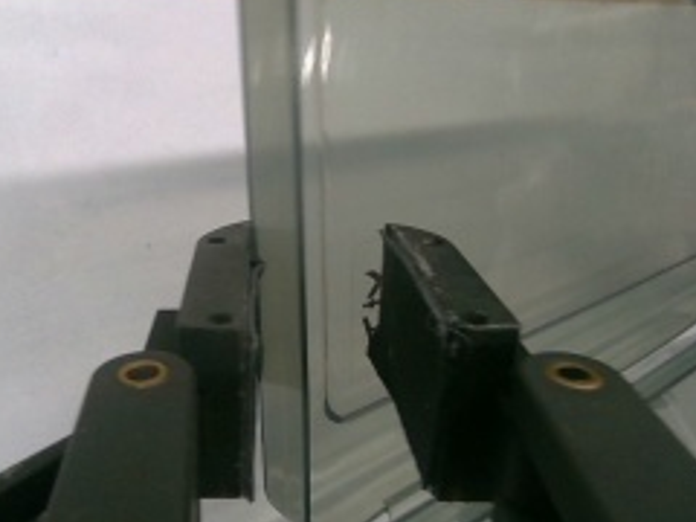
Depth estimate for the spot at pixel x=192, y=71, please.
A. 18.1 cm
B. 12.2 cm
A
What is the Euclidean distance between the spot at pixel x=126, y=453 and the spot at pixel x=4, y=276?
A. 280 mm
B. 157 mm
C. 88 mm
C
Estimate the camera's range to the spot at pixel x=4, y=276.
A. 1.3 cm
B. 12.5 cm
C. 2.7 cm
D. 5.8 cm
B
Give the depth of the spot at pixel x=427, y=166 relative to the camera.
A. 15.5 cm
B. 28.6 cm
A
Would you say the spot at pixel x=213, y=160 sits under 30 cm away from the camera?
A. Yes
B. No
A
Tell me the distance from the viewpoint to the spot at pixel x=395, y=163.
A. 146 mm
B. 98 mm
A
